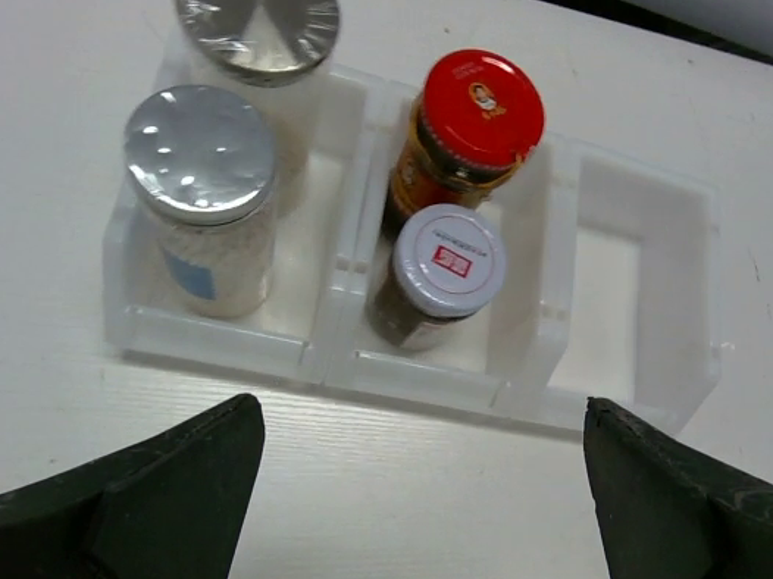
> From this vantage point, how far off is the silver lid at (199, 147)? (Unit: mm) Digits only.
224
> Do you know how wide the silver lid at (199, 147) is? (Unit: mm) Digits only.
55
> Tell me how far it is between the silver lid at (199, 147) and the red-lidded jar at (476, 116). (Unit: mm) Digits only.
131
